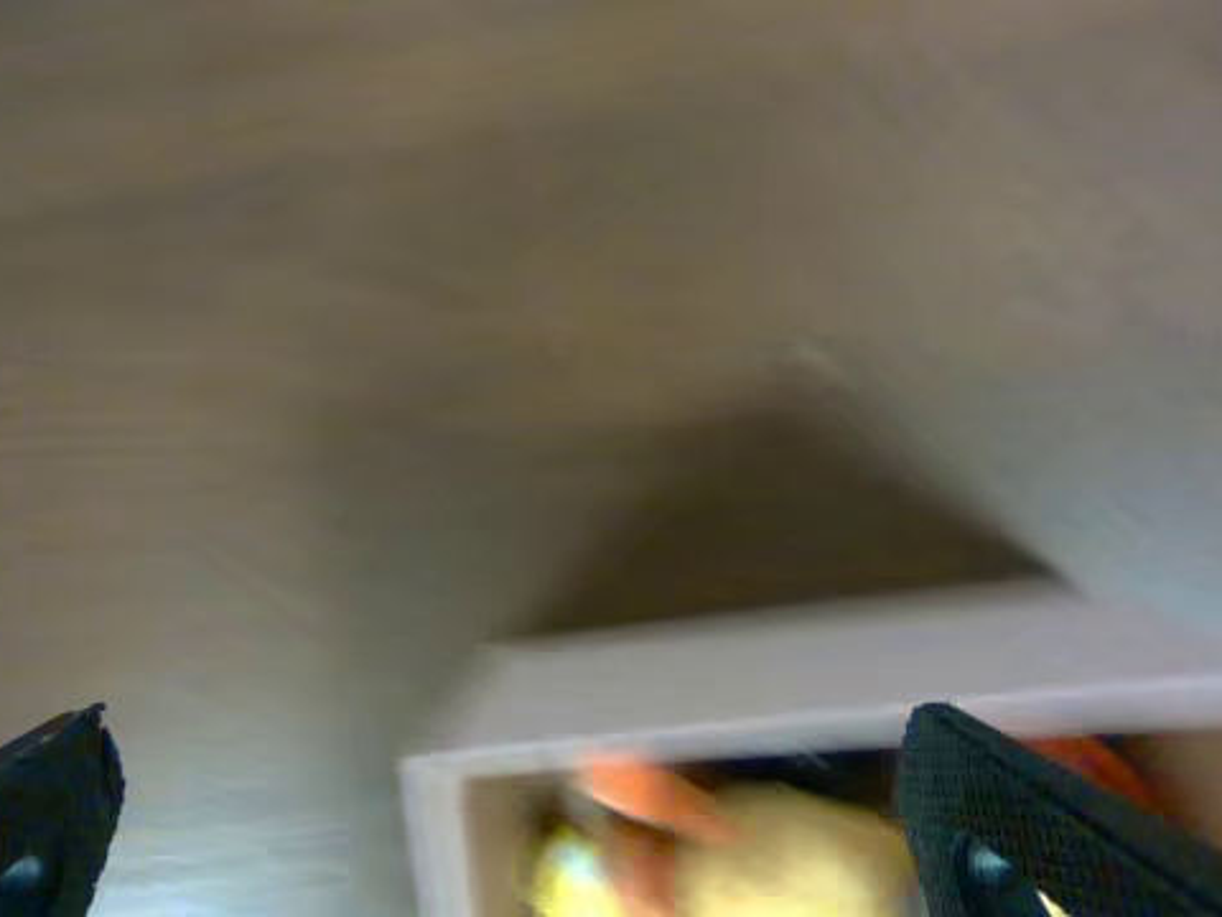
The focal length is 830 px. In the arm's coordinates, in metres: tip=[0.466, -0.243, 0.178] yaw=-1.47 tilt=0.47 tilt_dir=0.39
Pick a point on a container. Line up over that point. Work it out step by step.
Container: at (767, 686)
Going straight down, the gripper lands at: (591, 559)
Error right in the image: about 0.049 m
Error up in the image: about -0.025 m
Image right, in the arm's axes = (cos(yaw), sin(yaw)) = (cos(-1.47), sin(-1.47)) = (0.101, -0.995)
Image up, in the arm's axes = (-sin(yaw), cos(yaw)) = (0.995, 0.101)
Move = error right * image right + error up * image up = 0.049 * (0.101, -0.995) + (-0.025) * (0.995, 0.101) = (-0.020, -0.051) m
Goal = tip + move = (0.466, -0.243) + (-0.020, -0.051) = (0.446, -0.294) m
Length of the move = sqrt((-0.020)^2 + (-0.051)^2) = 0.055 m
Already lined up (within 0.02 m)? 0.055 >= 0.02, so no
